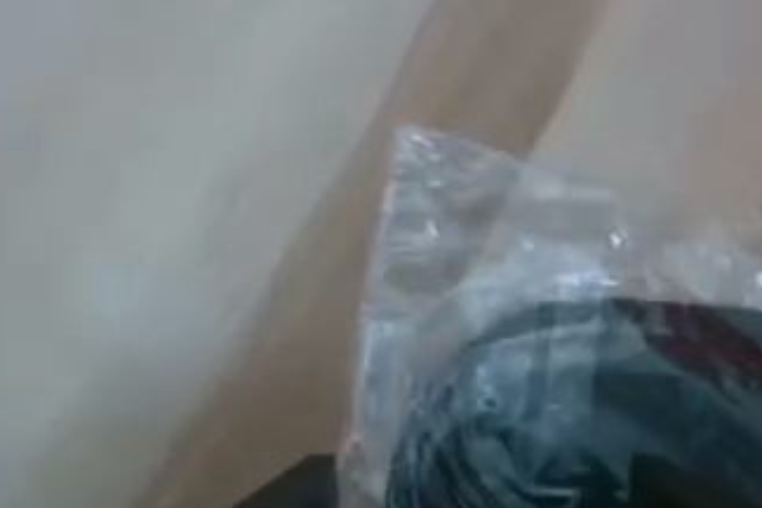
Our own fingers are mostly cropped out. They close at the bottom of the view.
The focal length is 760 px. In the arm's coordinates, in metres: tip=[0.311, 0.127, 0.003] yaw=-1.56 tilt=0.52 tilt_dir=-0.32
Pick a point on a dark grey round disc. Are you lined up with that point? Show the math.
Dark grey round disc: pixel (586, 419)
Going straight down, the gripper lands at: (473, 485)
Gap right in the picture ≈ 0.019 m
Gap up in the picture ≈ 0.011 m
Picture right, in the arm's axes = (cos(yaw), sin(yaw)) = (cos(-1.56), sin(-1.56)) = (0.011, -1.000)
Picture up, in the arm's axes = (-sin(yaw), cos(yaw)) = (1.000, 0.011)
Move = gap right · picture right + gap up · picture up = 0.019 · (0.011, -1.000) + 0.011 · (1.000, 0.011) = (0.011, -0.019) m
Goal = tip + move = (0.311, 0.127) + (0.011, -0.019) = (0.322, 0.108) m
Length of the move = √(0.011² + (-0.019)²) = 0.022 m
Lined up (within 0.02 m)? 0.022 ≥ 0.02, so no
